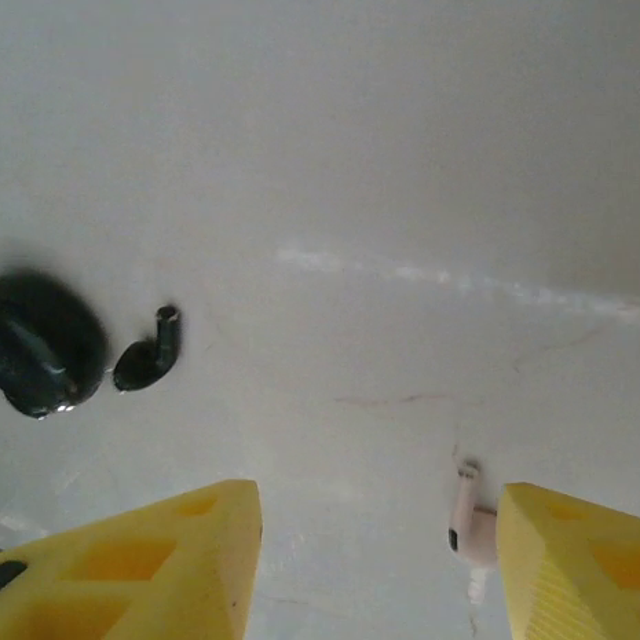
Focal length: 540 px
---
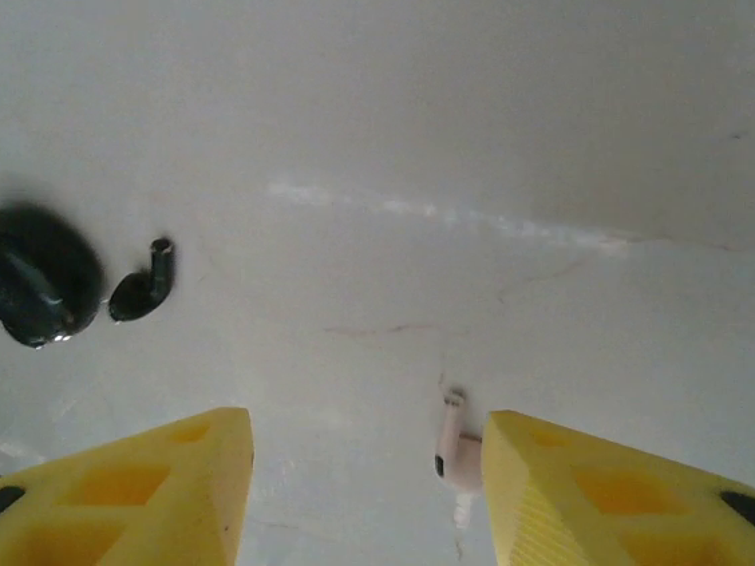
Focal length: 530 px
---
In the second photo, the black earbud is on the left.
